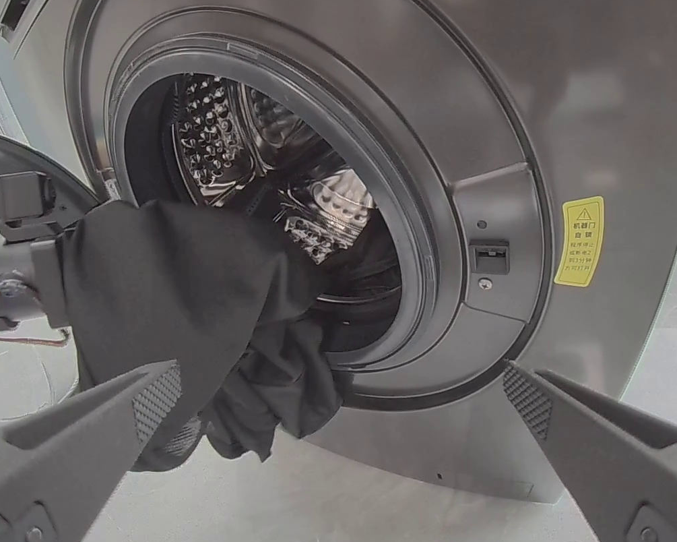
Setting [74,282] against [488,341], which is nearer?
[74,282]

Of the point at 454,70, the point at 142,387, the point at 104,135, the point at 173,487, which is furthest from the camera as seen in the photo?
the point at 173,487

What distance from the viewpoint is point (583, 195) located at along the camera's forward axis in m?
0.133

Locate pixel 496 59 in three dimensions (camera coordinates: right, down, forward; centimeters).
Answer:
(6.2, -7.8, 11.1)

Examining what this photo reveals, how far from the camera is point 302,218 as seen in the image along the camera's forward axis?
0.634m

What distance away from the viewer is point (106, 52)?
207mm

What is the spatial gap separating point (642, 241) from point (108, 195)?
478 mm

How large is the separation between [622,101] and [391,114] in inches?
4.03

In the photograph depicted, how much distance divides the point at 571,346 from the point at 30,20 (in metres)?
0.525

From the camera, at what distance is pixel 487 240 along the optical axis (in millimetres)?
181

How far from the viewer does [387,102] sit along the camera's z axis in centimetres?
15.3

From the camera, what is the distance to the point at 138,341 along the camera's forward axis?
0.576ft

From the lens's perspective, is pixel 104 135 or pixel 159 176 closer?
pixel 104 135

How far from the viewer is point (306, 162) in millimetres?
575

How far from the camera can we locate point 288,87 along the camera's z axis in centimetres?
16.1

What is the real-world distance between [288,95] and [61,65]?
261 mm

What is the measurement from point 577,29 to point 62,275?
267 millimetres

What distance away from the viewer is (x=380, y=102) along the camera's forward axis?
155 mm

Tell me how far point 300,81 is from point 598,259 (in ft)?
0.570

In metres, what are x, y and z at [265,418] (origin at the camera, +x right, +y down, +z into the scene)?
(-0.061, 0.130, 0.299)

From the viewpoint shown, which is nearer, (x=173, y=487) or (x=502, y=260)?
(x=502, y=260)

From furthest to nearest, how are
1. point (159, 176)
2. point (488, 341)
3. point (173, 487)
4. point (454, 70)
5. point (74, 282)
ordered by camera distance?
point (173, 487), point (159, 176), point (488, 341), point (74, 282), point (454, 70)

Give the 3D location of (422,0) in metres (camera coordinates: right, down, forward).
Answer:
(0.034, -0.102, 0.106)
